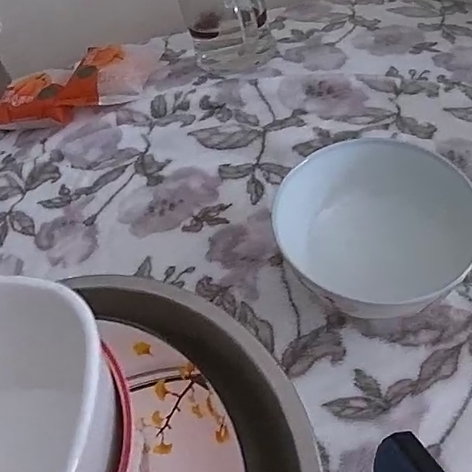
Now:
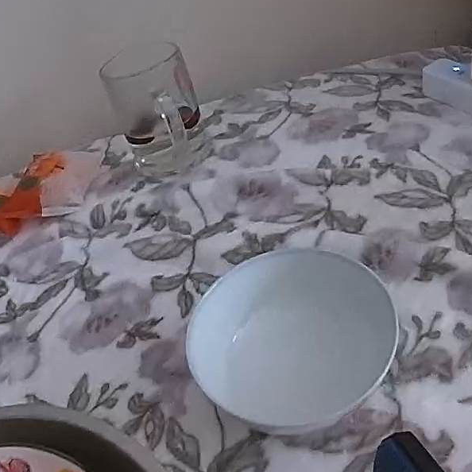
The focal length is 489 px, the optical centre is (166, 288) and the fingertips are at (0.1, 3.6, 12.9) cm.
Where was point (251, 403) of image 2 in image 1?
[333, 286]
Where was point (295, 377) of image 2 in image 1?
[380, 261]
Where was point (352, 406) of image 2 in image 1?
[432, 298]
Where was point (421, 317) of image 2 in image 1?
out of view
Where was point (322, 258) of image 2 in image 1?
[405, 150]
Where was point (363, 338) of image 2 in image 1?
[448, 230]
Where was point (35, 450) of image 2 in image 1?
[110, 322]
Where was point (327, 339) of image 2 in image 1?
[409, 230]
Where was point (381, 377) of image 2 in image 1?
[466, 272]
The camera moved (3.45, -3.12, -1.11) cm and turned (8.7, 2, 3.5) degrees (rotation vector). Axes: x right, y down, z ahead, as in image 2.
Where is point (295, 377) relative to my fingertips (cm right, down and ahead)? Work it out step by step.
Same point in image 1: (380, 261)
Lens distortion: too large to triangulate
Depth by eye ≈ 26.5 cm
Right of the camera ≈ 7.2 cm
Down from the camera ≈ 5.0 cm
Offset = (right, down, depth) − fingertips = (7.2, 5.0, 26.5) − (0.1, 3.6, 12.9) = (7.1, 1.4, 13.6) cm
Would the fingertips close on that exact spot? no
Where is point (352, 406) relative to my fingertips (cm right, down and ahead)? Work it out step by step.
Same point in image 1: (432, 298)
Lens distortion: too large to triangulate
Depth by eye ≈ 20.8 cm
Right of the camera ≈ 8.5 cm
Down from the camera ≈ 5.4 cm
Offset = (right, down, depth) − fingertips = (8.5, 5.4, 20.8) − (0.1, 3.6, 12.9) = (8.4, 1.8, 7.9) cm
Would the fingertips close on that exact spot? no
